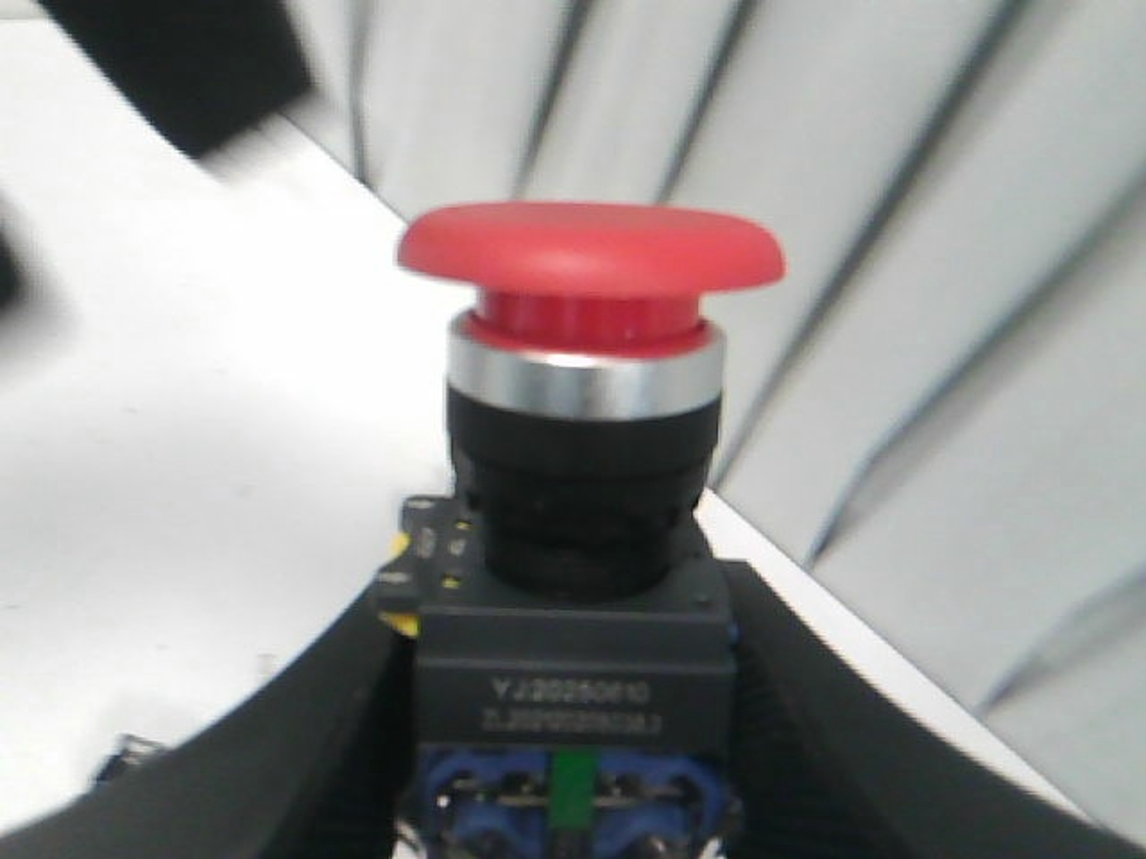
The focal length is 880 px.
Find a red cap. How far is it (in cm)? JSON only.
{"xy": [611, 278], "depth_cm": 7.6}
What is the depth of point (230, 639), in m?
0.39
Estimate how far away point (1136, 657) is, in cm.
44.5
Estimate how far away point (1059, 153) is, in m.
0.38
